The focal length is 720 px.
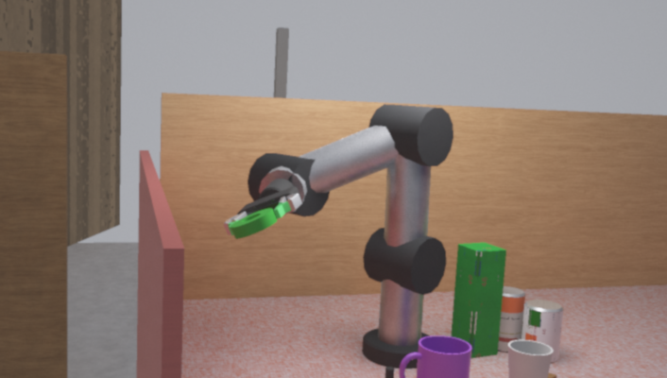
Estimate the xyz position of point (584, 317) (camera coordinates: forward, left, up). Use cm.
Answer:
(173.4, -59.7, -30.7)

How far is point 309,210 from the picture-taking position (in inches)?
53.02

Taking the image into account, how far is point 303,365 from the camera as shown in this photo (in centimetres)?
134.7

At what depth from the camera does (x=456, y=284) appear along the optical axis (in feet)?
4.80

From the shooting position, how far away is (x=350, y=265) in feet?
5.94

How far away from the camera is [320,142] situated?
5.715 ft

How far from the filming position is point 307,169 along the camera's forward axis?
1.33 metres

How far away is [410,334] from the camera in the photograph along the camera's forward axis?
1.38m

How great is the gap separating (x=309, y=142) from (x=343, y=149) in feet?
1.35

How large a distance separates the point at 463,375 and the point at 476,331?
23.3 centimetres

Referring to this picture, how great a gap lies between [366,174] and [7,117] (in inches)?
62.70

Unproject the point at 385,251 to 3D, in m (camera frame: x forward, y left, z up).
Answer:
(1.361, -0.098, -0.118)

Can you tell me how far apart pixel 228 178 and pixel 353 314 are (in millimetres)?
430

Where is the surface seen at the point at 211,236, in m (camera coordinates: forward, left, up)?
(1.701, 0.288, -0.112)

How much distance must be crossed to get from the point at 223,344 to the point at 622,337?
2.856 feet

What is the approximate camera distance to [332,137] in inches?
68.83

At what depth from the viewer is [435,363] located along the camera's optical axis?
119.2 centimetres

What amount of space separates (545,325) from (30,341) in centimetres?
189.4

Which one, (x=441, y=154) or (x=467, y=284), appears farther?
(x=467, y=284)
